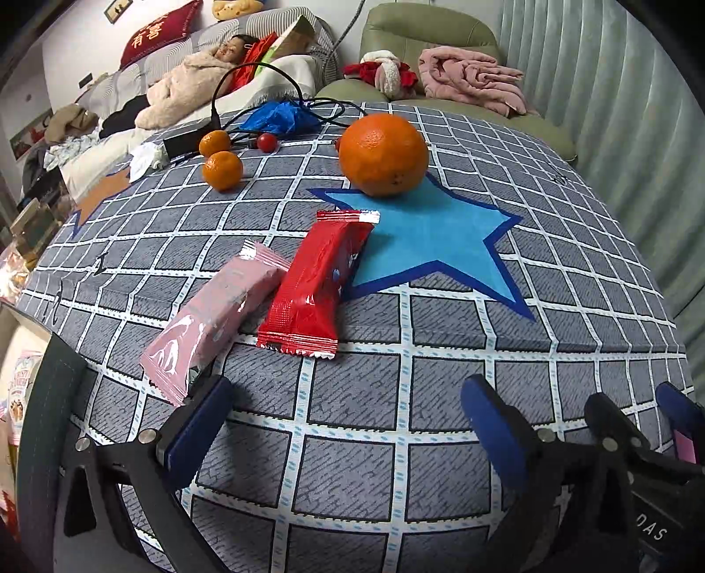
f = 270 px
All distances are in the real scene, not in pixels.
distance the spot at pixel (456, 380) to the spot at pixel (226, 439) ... 0.102 metres
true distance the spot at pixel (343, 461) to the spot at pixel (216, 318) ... 0.081 metres
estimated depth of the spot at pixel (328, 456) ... 0.092 metres
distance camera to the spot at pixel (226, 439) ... 0.094 metres
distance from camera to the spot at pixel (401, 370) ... 0.114 metres
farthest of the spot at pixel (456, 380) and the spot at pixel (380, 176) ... the spot at pixel (380, 176)
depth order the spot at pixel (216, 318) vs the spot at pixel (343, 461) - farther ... the spot at pixel (216, 318)
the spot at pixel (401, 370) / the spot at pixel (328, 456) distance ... 0.048 metres
